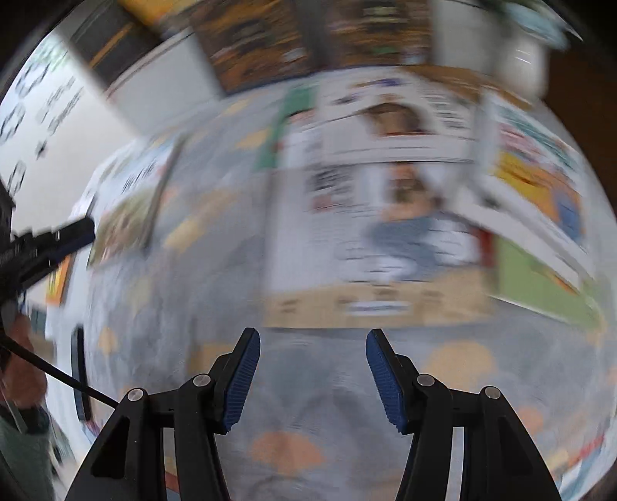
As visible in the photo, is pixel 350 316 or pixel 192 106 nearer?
pixel 350 316

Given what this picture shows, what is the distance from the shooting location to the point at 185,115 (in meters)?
0.39

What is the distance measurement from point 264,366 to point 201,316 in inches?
3.04

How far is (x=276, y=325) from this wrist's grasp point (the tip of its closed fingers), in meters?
0.06

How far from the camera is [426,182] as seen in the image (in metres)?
0.17

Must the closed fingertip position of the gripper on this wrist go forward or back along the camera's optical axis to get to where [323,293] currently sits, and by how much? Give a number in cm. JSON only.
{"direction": "forward", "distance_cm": 5.1}

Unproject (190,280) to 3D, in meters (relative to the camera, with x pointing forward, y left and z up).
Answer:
(0.215, 0.120, -0.009)

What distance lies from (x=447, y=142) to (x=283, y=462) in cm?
31.1

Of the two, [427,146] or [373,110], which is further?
[373,110]

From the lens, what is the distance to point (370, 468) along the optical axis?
0.420 ft

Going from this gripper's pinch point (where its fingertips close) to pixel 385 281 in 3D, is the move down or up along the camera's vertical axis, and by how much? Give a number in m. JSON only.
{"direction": "up", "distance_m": 0.029}

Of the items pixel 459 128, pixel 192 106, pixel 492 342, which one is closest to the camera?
pixel 492 342

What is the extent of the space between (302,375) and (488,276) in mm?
158

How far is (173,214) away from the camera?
0.835 feet

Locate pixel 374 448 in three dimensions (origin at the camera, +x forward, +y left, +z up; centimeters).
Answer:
(13.4, -4.6, -12.8)

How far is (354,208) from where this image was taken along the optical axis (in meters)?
0.19

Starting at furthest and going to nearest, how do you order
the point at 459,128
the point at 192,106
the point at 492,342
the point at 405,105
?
the point at 192,106
the point at 405,105
the point at 459,128
the point at 492,342

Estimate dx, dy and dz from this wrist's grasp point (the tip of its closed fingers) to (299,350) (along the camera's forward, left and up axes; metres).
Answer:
(0.041, 0.009, -0.022)

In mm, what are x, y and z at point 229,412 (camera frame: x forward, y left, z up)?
(67, 28, -48)

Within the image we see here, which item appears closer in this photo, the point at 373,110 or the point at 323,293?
the point at 323,293

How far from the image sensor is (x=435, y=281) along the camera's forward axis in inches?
6.00

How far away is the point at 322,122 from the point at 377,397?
0.891 feet

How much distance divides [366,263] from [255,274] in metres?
0.09

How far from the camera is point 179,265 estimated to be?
0.739 feet

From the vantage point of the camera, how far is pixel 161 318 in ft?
0.69

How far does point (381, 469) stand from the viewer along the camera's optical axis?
4.94 inches

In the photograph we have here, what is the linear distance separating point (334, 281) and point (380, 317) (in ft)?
0.15
